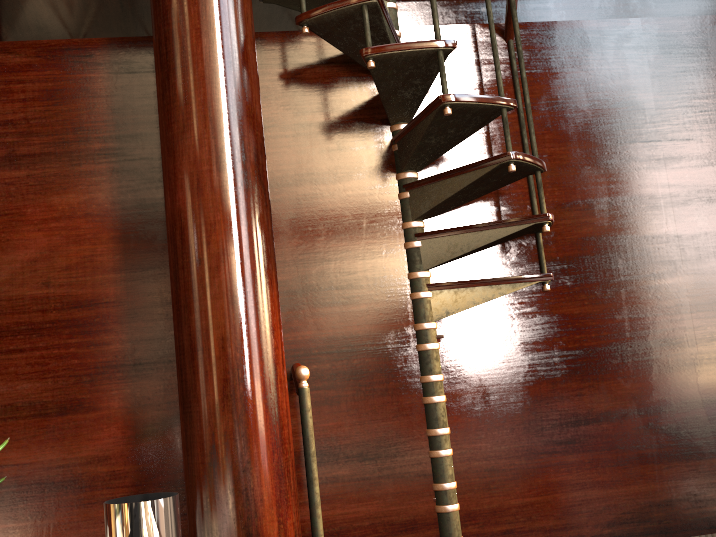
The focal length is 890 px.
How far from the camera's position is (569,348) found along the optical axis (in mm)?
2989

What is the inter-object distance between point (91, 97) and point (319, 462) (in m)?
1.37

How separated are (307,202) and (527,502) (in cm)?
119

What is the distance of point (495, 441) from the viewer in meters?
2.89

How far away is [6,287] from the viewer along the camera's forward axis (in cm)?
267

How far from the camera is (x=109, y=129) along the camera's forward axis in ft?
9.16

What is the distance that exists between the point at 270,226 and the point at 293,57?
0.71 meters

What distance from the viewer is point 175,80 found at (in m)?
2.50

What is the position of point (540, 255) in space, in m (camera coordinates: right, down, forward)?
(0.61, -0.04, 3.00)

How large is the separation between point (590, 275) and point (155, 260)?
145 cm

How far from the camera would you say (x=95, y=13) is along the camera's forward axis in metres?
2.96

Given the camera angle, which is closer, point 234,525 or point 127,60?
point 234,525

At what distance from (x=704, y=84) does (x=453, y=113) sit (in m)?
1.13

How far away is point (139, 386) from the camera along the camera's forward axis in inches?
106

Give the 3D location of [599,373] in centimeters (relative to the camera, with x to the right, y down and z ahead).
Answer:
(80, 34, 300)

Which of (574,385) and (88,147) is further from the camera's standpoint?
(574,385)

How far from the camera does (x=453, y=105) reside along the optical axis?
8.51ft

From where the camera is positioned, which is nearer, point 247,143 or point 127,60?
point 247,143

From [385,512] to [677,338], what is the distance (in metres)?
1.15

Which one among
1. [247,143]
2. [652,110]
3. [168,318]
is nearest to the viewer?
[247,143]

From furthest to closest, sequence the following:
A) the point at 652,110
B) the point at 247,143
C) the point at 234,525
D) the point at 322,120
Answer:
the point at 652,110 > the point at 322,120 > the point at 247,143 > the point at 234,525

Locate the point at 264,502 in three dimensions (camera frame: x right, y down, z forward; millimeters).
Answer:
(-248, 616, 2359)

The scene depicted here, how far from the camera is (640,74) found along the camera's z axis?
3188mm
